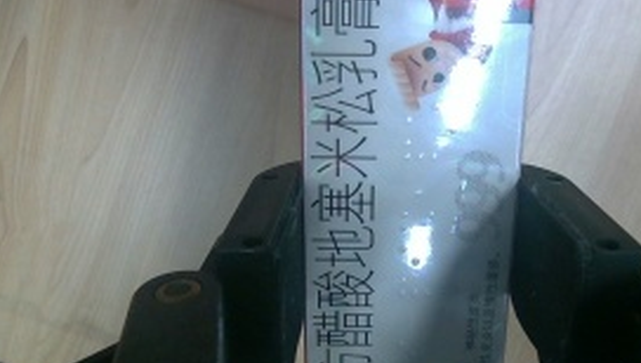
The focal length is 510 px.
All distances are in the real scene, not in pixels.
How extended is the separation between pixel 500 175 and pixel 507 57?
0.067 feet

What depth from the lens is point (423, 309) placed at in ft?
0.310

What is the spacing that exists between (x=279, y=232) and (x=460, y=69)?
0.136 ft

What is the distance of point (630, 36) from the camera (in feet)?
0.851

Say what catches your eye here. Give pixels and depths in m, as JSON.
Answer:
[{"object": "ointment carton", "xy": [415, 199], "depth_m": 0.091}]

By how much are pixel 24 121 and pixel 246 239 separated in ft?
0.922

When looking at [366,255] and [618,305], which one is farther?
[366,255]

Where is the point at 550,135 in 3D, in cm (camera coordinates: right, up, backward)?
(12.6, 2.5, -27.0)

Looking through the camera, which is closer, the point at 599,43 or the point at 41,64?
the point at 599,43

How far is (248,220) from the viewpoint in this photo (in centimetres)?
8.3

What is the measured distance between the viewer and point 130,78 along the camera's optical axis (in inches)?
11.64

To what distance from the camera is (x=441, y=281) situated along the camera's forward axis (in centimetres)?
9.3

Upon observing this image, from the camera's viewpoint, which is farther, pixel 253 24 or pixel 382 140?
pixel 253 24

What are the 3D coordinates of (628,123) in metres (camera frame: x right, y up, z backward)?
(0.167, 0.031, -0.265)

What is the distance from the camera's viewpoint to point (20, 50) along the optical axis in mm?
302

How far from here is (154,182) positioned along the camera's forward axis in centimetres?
30.2

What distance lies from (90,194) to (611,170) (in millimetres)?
295

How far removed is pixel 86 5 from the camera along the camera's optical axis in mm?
294
